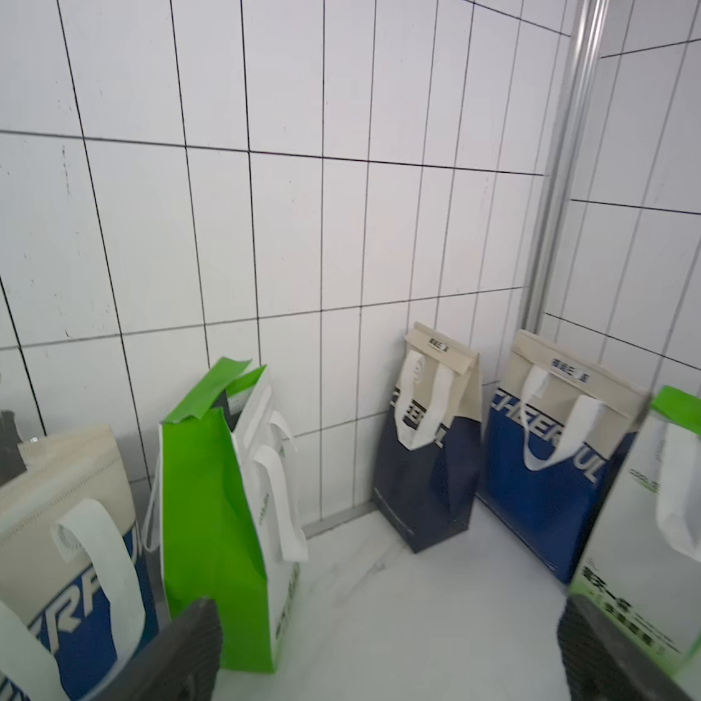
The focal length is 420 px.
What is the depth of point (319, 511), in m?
0.63
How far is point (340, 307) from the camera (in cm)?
52.5
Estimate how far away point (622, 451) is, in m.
0.47
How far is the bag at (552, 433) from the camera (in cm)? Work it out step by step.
Real size: about 24.4 cm
Opposite edges: (511, 528), (585, 361)
Size in pixels = sqrt((585 - 511)^2 + (528 - 361)^2) = 183 px
Depth = focal length * real size / size in pixels = 420 * 24.4 / 183 = 56.0 cm
